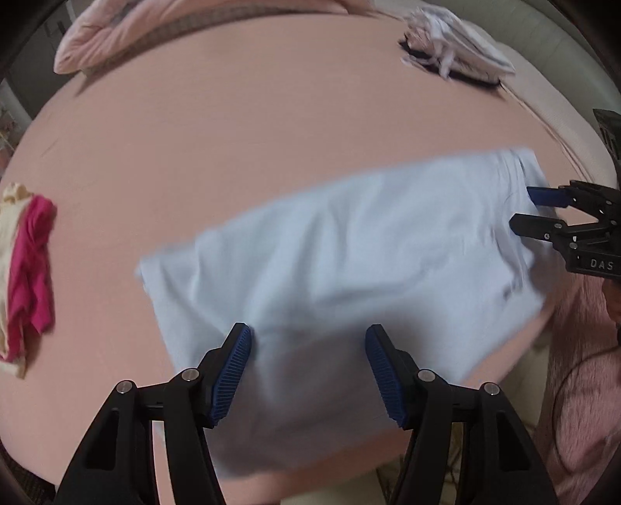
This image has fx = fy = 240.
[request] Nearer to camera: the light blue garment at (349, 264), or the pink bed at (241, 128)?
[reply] That's the light blue garment.
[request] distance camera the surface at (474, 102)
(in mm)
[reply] Close to 239 millimeters.
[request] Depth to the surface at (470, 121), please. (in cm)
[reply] About 21.8 centimeters from the camera.
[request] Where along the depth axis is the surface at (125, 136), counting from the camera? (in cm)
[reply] 20.3 centimeters from the camera.
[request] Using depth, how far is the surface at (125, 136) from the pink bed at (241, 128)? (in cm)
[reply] Somewhere around 16.9 centimeters.
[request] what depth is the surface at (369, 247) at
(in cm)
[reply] It's 14.3 centimeters away.
